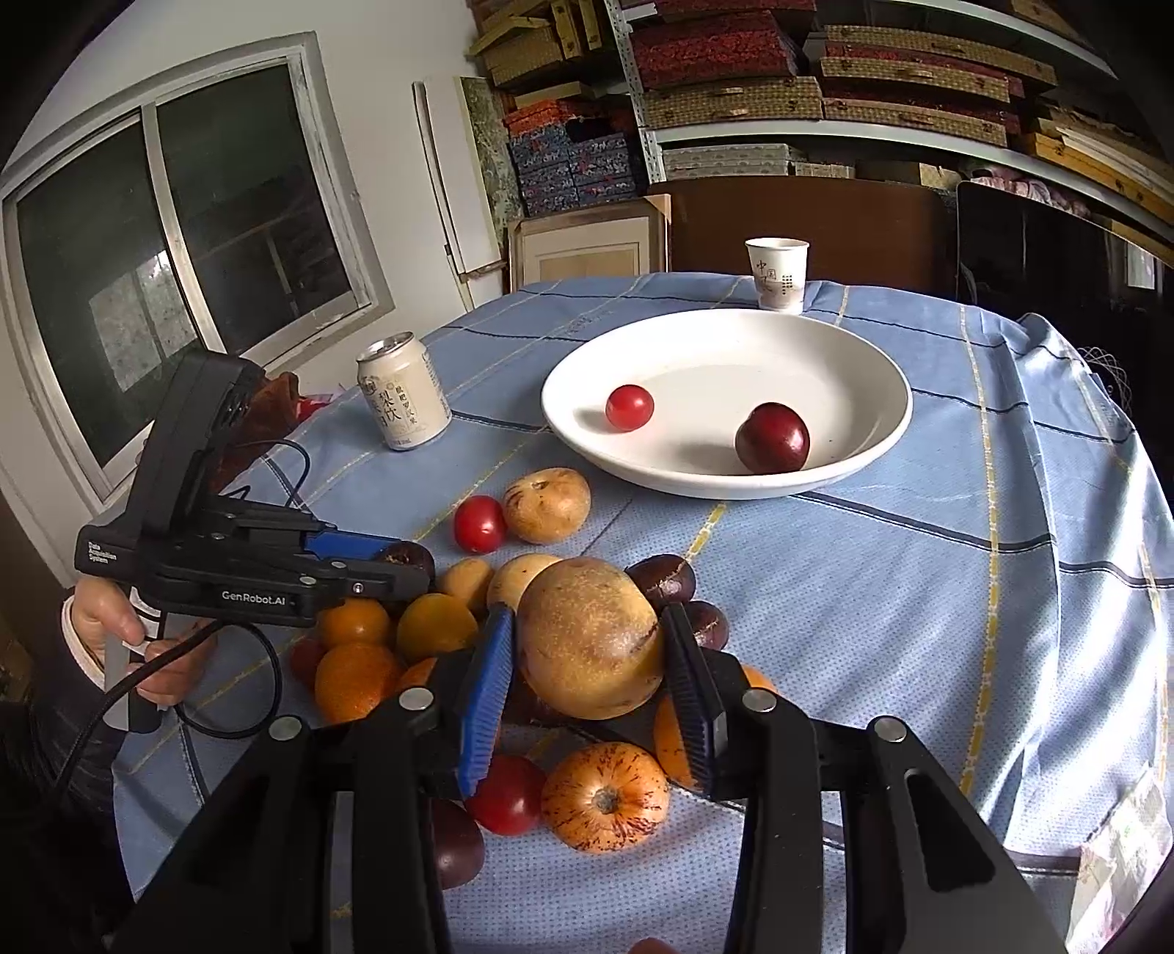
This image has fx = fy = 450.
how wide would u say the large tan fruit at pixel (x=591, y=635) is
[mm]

36 mm

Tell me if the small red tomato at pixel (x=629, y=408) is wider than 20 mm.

yes

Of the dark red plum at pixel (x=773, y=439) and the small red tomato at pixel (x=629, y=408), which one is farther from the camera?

the small red tomato

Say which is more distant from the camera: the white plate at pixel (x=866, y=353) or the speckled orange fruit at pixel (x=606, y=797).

the white plate

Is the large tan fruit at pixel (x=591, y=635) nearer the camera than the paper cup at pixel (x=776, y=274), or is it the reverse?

the large tan fruit

